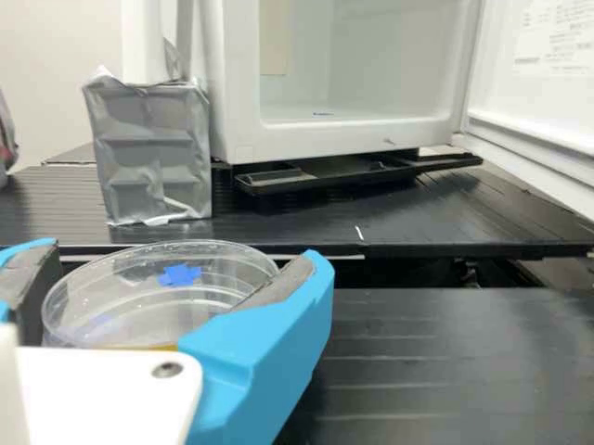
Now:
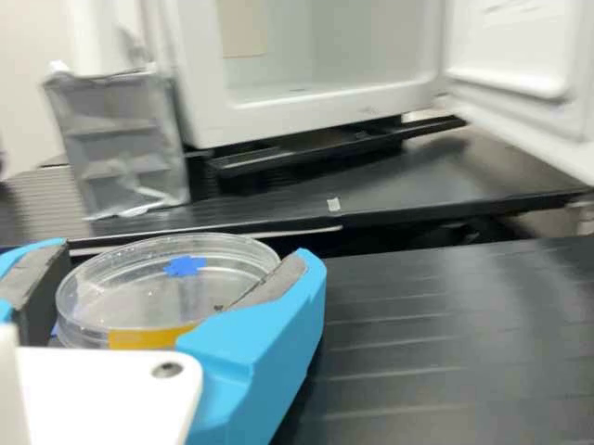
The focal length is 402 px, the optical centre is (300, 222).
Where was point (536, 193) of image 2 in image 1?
[555, 241]
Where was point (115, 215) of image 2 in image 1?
[137, 223]
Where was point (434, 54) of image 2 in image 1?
[456, 93]
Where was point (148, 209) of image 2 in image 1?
[170, 220]
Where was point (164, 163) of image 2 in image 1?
[194, 176]
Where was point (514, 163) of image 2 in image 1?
[530, 208]
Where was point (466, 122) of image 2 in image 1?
[483, 162]
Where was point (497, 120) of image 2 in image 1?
[518, 165]
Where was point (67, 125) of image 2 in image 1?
[101, 130]
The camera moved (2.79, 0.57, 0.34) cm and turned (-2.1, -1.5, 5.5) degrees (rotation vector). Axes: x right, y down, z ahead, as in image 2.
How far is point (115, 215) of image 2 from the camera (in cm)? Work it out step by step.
Match in image 1: (137, 223)
Lens distortion: small
Corrected for the turn = (137, 223) rotated by (2.1, 1.5, -5.5) degrees = (149, 223)
Disparity in x = 149 − 115 = 34 px
Pixels from centre = 149 − 300 = -151 px
Depth = (focal length × move right − pixels from centre × move ahead) / disparity = (402 × 2.79 − (-151) × 0.34) / 34 = (1121.58 − (-51.34)) / 34 = 1172.92 / 34 = 34.5 cm
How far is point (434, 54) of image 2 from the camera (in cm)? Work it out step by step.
Match in image 1: (456, 93)
Lens distortion: small
Corrected for the turn = (456, 93) rotated by (2.1, 1.5, -5.5) degrees = (456, 60)
Disparity in x = 456 − 434 = 22 px
Pixels from centre = 456 − 300 = 156 px
Depth = (focal length × move right − pixels from centre × move ahead) / disparity = (402 × 2.79 − 156 × 0.34) / 22 = (1121.58 − 53.04) / 22 = 1068.54 / 22 = 48.6 cm
